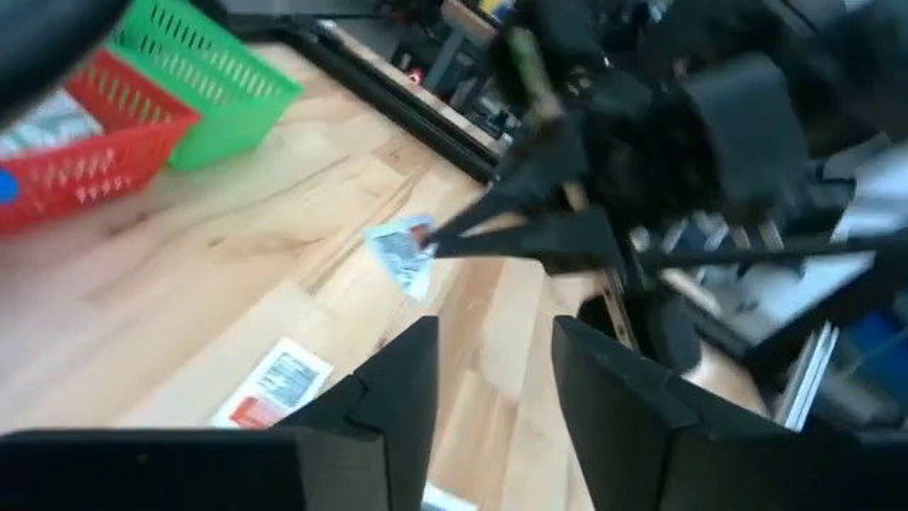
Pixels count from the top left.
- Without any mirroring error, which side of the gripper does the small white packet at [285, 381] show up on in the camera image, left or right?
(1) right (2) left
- (2) left
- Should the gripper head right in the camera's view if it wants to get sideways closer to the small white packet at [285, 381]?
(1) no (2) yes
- (1) no
